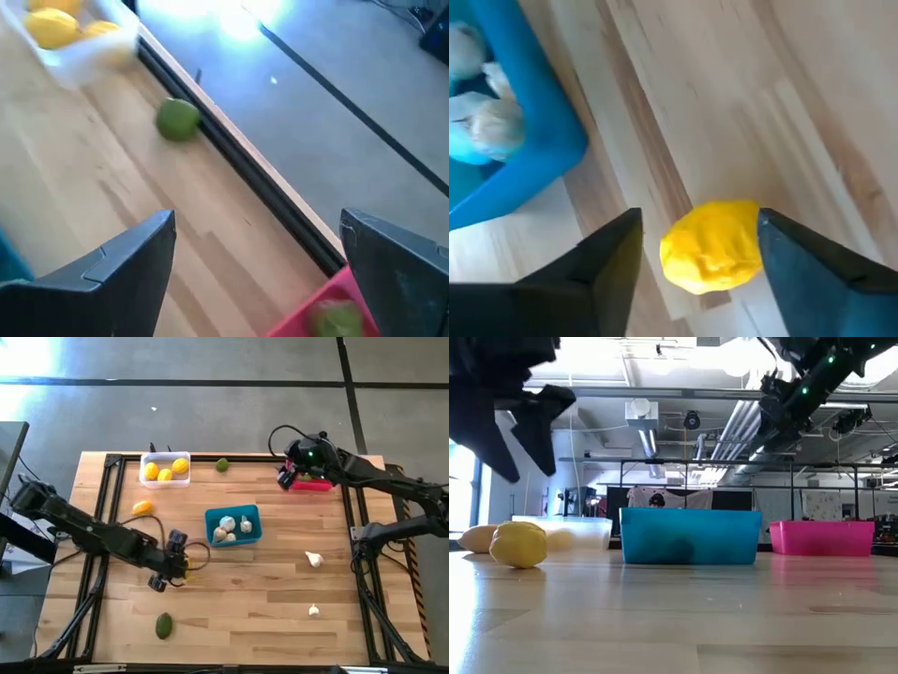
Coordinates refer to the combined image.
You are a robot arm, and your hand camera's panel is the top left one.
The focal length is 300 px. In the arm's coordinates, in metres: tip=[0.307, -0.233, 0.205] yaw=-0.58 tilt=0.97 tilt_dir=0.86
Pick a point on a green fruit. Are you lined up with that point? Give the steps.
Green fruit: pixel (178, 119)
Spot straight below the gripper: (204, 314)
Gap right in the image ≈ -0.046 m
Gap up in the image ≈ 0.201 m
Image right, in the arm's axes = (cos(yaw), sin(yaw)) = (cos(-0.58), sin(-0.58)) = (0.836, -0.548)
Image up, in the arm's axes = (-sin(yaw), cos(yaw)) = (0.548, 0.836)
Move = gap right · image right + gap up · image up = -0.046 · (0.836, -0.548) + 0.201 · (0.548, 0.836) = (0.072, 0.193) m
New position = tip + move = (0.307, -0.233) + (0.072, 0.193) = (0.379, -0.040) m
Length of the move = √(0.072² + 0.193²) = 0.206 m
Lined up (within 0.02 m)? 0.206 ≥ 0.02, so no
